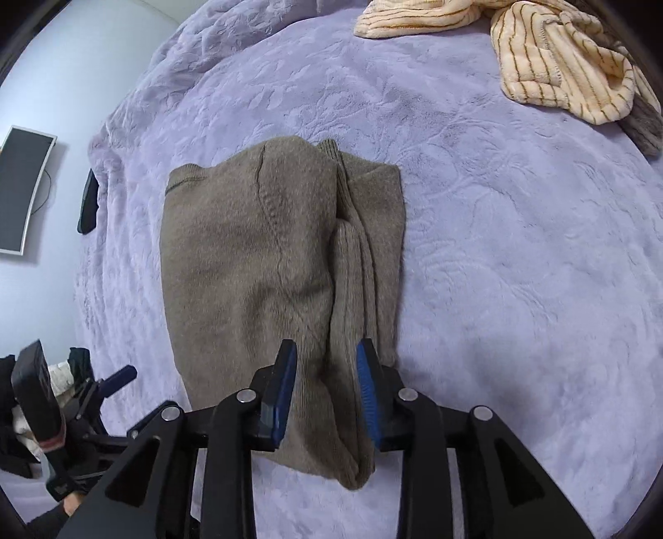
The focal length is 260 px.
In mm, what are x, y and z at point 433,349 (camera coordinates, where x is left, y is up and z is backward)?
(-75, -46, -162)

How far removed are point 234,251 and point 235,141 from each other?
7.07 inches

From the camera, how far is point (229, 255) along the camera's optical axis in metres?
0.173

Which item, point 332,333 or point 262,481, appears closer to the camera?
point 332,333

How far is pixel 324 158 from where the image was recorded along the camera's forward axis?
0.537 feet

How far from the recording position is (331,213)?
0.164 m

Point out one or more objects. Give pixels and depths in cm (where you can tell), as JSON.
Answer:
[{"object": "sweater", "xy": [264, 269], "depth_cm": 16.4}, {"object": "monitor", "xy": [20, 186]}]

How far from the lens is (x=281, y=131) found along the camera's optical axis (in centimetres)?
23.5

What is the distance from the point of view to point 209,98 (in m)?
0.312

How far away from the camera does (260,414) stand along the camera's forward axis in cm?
7.2

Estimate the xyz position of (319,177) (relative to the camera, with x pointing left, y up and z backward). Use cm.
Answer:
(0.4, 6.9, -15.9)

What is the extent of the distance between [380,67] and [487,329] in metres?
0.275

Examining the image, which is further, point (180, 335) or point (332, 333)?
point (180, 335)

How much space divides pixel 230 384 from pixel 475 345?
0.182m

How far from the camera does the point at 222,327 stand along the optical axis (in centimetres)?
17.5

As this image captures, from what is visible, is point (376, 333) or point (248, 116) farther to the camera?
point (248, 116)

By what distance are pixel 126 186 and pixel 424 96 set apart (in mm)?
567

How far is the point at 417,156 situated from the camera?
0.176 meters
